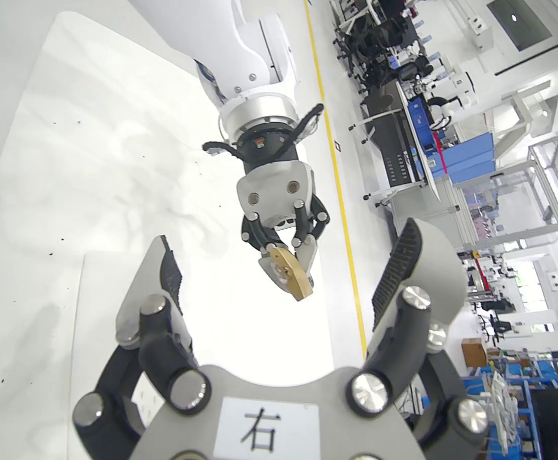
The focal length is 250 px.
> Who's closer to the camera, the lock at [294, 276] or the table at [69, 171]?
lock
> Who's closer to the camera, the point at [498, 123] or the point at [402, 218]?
point at [402, 218]
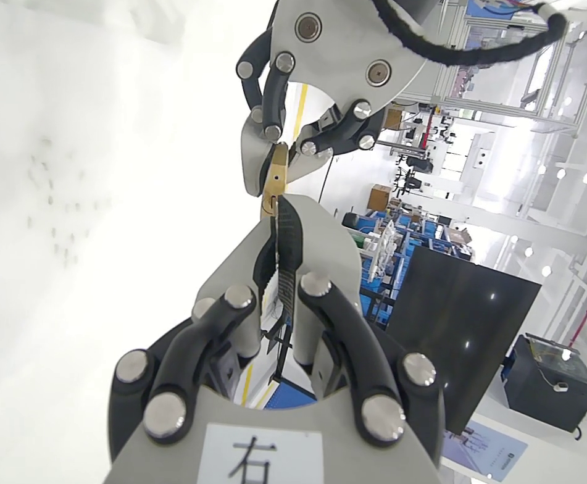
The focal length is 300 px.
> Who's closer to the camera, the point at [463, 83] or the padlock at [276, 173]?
padlock at [276, 173]
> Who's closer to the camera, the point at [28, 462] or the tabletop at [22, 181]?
tabletop at [22, 181]
